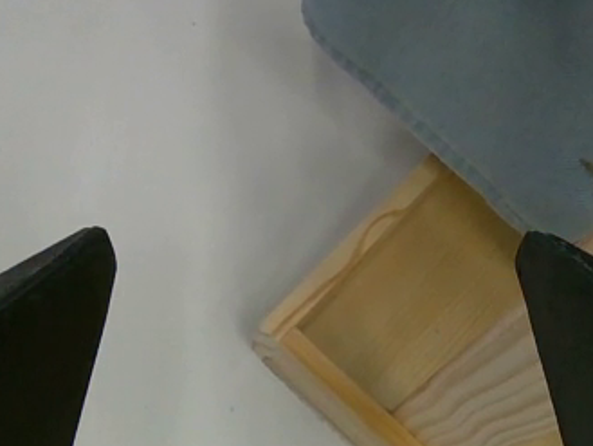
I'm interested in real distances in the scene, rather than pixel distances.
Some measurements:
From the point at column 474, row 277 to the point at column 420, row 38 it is twenty centimetres.
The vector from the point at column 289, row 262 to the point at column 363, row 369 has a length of nine centimetres.
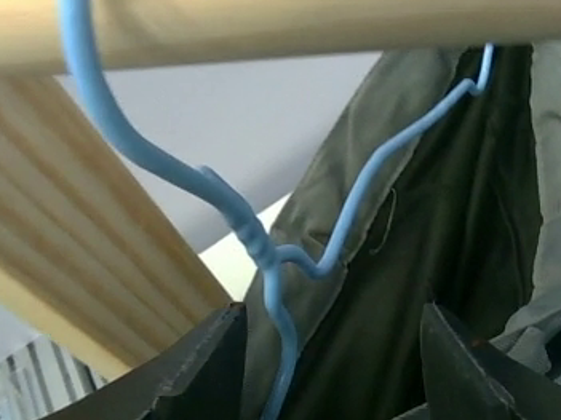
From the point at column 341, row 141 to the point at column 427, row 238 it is six centimetres.
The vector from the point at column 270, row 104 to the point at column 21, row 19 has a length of sixty-eight centimetres.
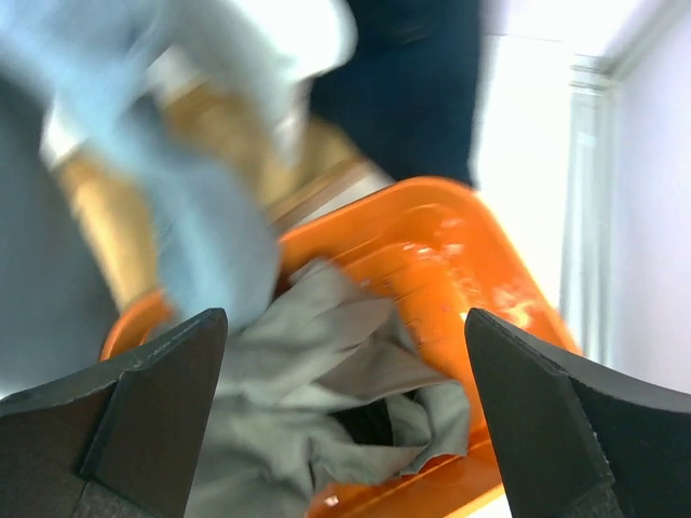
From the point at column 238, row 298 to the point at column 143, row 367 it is twenty-three centimetres.
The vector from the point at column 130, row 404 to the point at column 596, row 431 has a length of nine centimetres.
